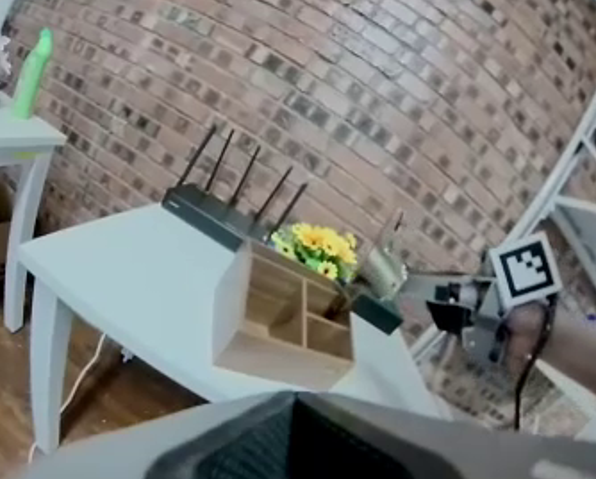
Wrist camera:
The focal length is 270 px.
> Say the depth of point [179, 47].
69.9 centimetres
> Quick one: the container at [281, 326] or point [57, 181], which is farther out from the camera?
Point [57, 181]
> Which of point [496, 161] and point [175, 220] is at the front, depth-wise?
Point [175, 220]
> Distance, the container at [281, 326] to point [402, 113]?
69.1 centimetres
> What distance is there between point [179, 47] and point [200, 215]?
57.9 centimetres
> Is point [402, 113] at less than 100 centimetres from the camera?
Yes
